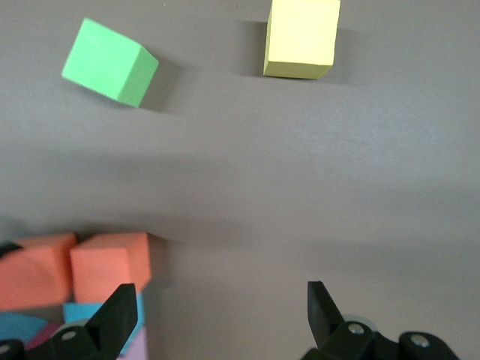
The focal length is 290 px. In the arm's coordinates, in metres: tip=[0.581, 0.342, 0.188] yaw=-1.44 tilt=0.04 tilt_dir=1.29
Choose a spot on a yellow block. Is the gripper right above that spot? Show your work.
Yellow block: at (302, 25)
Going straight down, the gripper lands at: (236, 214)
Error right in the image ≈ 0.067 m
Error up in the image ≈ 0.194 m
Image right, in the arm's axes = (cos(yaw), sin(yaw)) = (cos(-1.44), sin(-1.44)) = (0.130, -0.991)
Image up, in the arm's axes = (-sin(yaw), cos(yaw)) = (0.991, 0.130)
Move = error right × image right + error up × image up = 0.067 × (0.130, -0.991) + 0.194 × (0.991, 0.130) = (0.201, -0.041) m
Target = tip + move = (0.581, 0.342) + (0.201, -0.041) = (0.782, 0.301) m
Length of the move = √(0.201² + (-0.041)²) = 0.205 m
Lined up (within 0.02 m)? 0.205 ≥ 0.02, so no
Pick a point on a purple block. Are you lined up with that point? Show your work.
Purple block: at (137, 348)
Going straight down, the gripper lands at: (236, 214)
Error right in the image ≈ -0.123 m
Error up in the image ≈ -0.161 m
Image right, in the arm's axes = (cos(yaw), sin(yaw)) = (cos(-1.44), sin(-1.44)) = (0.130, -0.991)
Image up, in the arm's axes = (-sin(yaw), cos(yaw)) = (0.991, 0.130)
Move = error right × image right + error up × image up = -0.123 × (0.130, -0.991) + (-0.161) × (0.991, 0.130) = (-0.176, 0.101) m
Target = tip + move = (0.581, 0.342) + (-0.176, 0.101) = (0.405, 0.443) m
Length of the move = √((-0.176)² + 0.101²) = 0.203 m
Lined up (within 0.02 m)? 0.203 ≥ 0.02, so no
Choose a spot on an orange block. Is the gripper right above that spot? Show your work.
Orange block: at (35, 271)
Going straight down, the gripper lands at: (236, 214)
Error right in the image ≈ -0.208 m
Error up in the image ≈ -0.046 m
Image right, in the arm's axes = (cos(yaw), sin(yaw)) = (cos(-1.44), sin(-1.44)) = (0.130, -0.991)
Image up, in the arm's axes = (-sin(yaw), cos(yaw)) = (0.991, 0.130)
Move = error right × image right + error up × image up = -0.208 × (0.130, -0.991) + (-0.046) × (0.991, 0.130) = (-0.073, 0.200) m
Target = tip + move = (0.581, 0.342) + (-0.073, 0.200) = (0.508, 0.542) m
Length of the move = √((-0.073)² + 0.200²) = 0.213 m
Lined up (within 0.02 m)? 0.213 ≥ 0.02, so no
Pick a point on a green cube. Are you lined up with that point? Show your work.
Green cube: at (107, 63)
Going straight down, the gripper lands at: (236, 214)
Error right in the image ≈ -0.121 m
Error up in the image ≈ 0.163 m
Image right, in the arm's axes = (cos(yaw), sin(yaw)) = (cos(-1.44), sin(-1.44)) = (0.130, -0.991)
Image up, in the arm's axes = (-sin(yaw), cos(yaw)) = (0.991, 0.130)
Move = error right × image right + error up × image up = -0.121 × (0.130, -0.991) + 0.163 × (0.991, 0.130) = (0.146, 0.141) m
Target = tip + move = (0.581, 0.342) + (0.146, 0.141) = (0.727, 0.483) m
Length of the move = √(0.146² + 0.141²) = 0.203 m
Lined up (within 0.02 m)? 0.203 ≥ 0.02, so no
